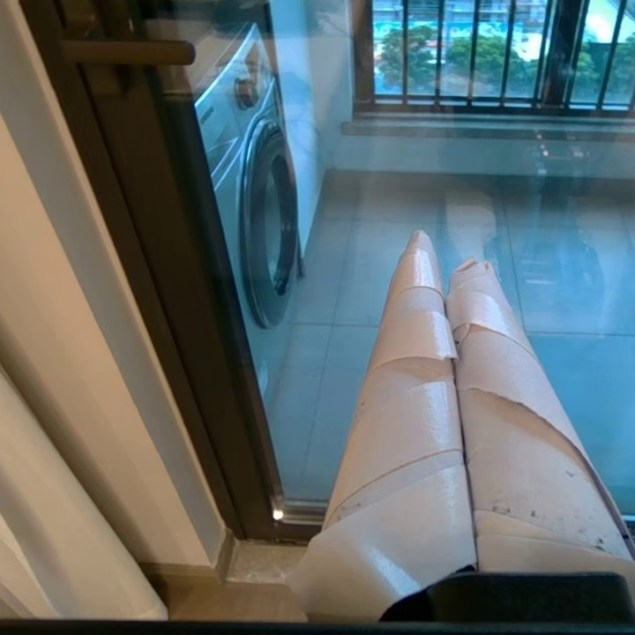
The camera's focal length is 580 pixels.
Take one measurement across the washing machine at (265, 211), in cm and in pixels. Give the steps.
True size ≈ 10.2 cm
Edge pixels: (220, 220), (296, 206)
Apparent size = √((296 − 220)² + (220 − 206)²) = 77 px
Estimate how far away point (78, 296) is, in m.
0.661
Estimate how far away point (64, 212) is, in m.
0.621
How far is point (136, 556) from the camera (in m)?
1.094
